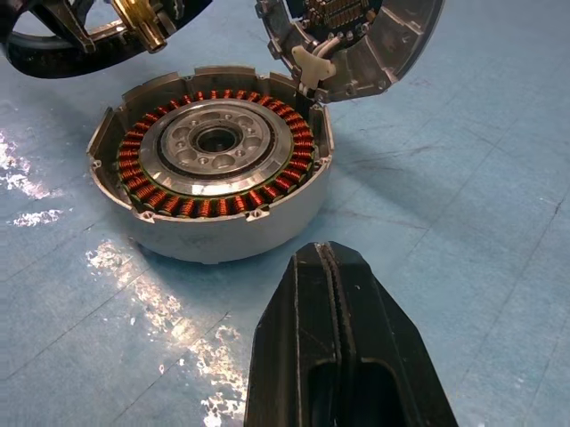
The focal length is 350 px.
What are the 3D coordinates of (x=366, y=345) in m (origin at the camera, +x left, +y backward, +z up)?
(-0.015, -0.061, -0.023)

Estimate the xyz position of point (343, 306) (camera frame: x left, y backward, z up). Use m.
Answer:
(-0.012, -0.069, -0.018)

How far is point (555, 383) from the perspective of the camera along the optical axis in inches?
4.36

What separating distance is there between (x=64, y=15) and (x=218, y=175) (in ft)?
0.271

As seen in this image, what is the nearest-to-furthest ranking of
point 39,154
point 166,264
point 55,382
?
point 55,382, point 166,264, point 39,154

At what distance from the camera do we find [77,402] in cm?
10.8

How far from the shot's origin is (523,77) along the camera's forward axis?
8.56 inches

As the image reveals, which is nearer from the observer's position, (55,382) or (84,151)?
(55,382)

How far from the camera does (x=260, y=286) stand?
13.2 cm

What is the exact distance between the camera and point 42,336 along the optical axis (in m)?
0.121

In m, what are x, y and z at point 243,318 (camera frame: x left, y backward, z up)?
(0.013, -0.125, -0.037)

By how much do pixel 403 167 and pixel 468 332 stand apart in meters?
0.080

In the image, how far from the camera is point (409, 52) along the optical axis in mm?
109

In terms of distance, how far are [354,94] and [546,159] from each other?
11.2 cm

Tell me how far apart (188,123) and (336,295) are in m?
0.107

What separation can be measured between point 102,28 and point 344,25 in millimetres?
107

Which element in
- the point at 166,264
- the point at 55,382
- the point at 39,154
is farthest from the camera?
the point at 39,154

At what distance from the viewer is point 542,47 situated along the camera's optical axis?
241 millimetres

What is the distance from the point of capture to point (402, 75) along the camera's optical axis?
11.5cm

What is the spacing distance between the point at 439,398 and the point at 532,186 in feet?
0.481

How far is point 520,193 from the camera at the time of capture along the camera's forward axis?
160 mm

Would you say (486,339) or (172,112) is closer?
(486,339)

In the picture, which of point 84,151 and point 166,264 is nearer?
point 166,264
